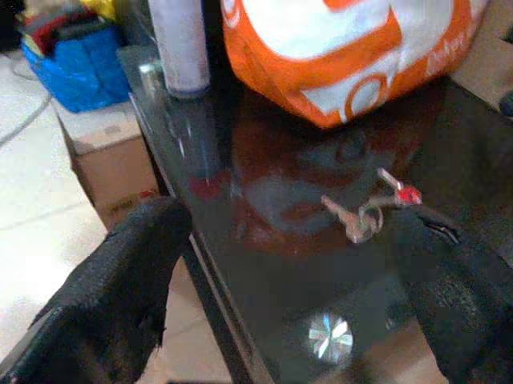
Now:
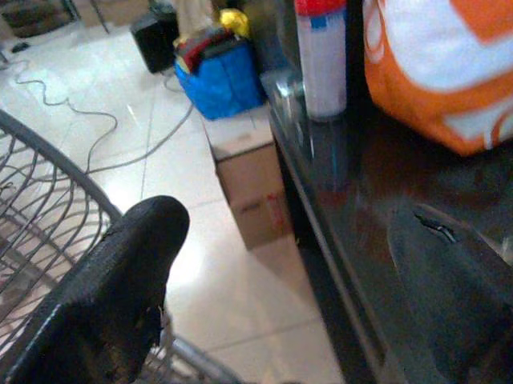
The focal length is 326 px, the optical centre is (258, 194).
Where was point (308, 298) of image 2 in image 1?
[192, 298]
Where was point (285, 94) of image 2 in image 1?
[145, 70]
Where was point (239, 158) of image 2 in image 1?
[104, 152]
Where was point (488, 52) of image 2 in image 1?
[336, 22]
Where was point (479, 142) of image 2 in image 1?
[335, 115]
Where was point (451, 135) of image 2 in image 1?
[310, 110]
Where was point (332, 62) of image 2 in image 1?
[188, 30]
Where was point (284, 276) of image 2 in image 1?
hidden
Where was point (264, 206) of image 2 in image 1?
[138, 204]
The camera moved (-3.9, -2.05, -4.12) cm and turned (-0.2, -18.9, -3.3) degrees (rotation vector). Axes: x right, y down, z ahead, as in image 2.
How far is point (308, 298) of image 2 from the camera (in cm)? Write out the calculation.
Same point in image 1: (192, 298)
Lens distortion: small
With the camera's turn undone = (192, 298) rotated by (0.2, 18.9, 3.3) degrees = (295, 294)
Disparity in x = 295 - 308 = -13 px
Pixels from centre = 295 - 258 = 37 px
Depth = (focal length × move right - pixels from centre × move ahead) / disparity = (326 × (-3.9) - 37 × (-4.12)) / (-13) = (-1271.4 - (-152.44)) / (-13) = -1118.96 / (-13) = 86.1 cm
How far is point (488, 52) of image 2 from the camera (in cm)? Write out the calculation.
Same point in image 1: (336, 22)
Lens distortion: small
With the camera's turn undone = (336, 22) rotated by (0.2, 18.9, 3.3) degrees = (477, 2)
Disparity in y = 2 - 52 = -50 px
Pixels from centre = 2 - 194 = -192 px
Depth = (focal length × move down - pixels from centre × move ahead) / disparity = (326 × (-2.05) - (-192) × (-4.12)) / (-50) = (-668.3 - 791.04) / (-50) = -1459.34 / (-50) = 29.2 cm
